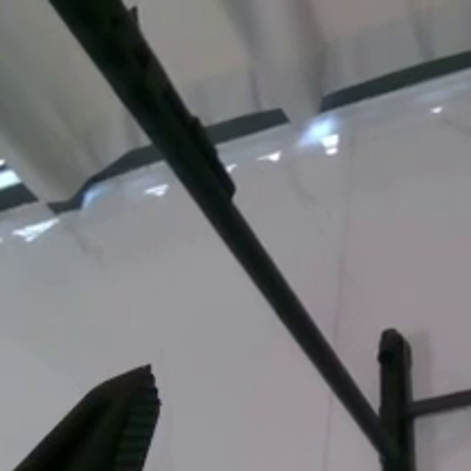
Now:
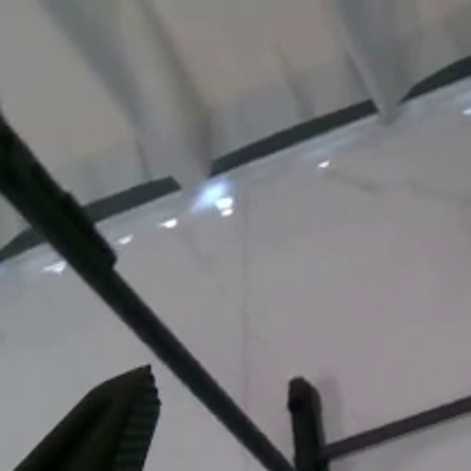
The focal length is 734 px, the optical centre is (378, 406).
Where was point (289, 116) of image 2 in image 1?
[408, 55]
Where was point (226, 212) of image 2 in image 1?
[331, 151]
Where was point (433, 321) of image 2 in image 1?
out of view
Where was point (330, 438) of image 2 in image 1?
[417, 395]
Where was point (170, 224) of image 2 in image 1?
[274, 157]
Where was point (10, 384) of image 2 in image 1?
[105, 303]
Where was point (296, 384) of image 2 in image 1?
[388, 335]
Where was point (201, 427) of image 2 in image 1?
[288, 367]
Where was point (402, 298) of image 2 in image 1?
out of view
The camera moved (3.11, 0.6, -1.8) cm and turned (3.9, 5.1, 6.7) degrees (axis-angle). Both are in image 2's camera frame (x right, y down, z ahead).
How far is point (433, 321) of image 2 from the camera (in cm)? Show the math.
Match in image 1: out of view, so can't triangulate
Depth: about 102.5 cm
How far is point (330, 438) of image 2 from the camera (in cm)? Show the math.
Match in image 1: (417, 395)
Lens distortion: small
Without the rotation = (417, 395) rotated by (-3.9, -5.1, -6.7) degrees = (353, 444)
Parallax in x = 353 - 330 = 23 px
Pixels from centre = 353 - 378 = -25 px
Depth = (focal length * move right - pixels from centre * move ahead) / parallax = (734 * 3.11 - (-25) * (-1.8)) / 23 = (2282.74 - 45) / 23 = 2237.74 / 23 = 97.3 cm
